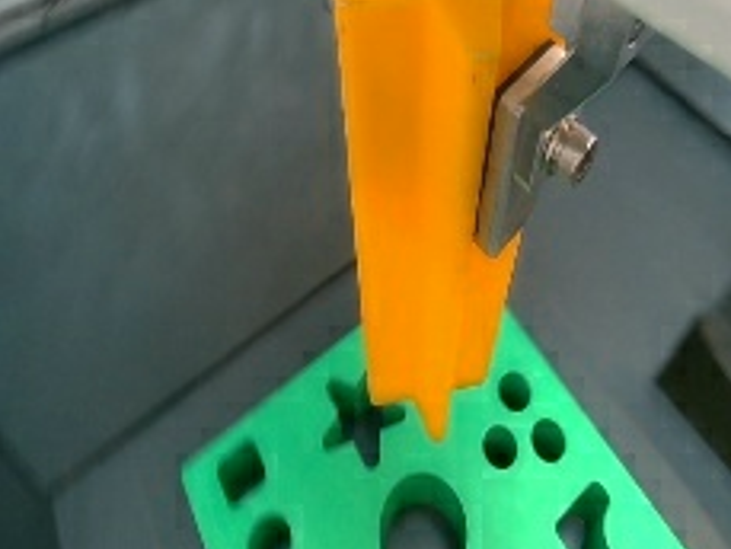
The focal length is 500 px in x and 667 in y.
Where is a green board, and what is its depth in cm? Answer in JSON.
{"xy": [553, 547], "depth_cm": 28.8}
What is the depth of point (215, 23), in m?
0.38
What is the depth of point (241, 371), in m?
0.40
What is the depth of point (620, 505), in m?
0.30
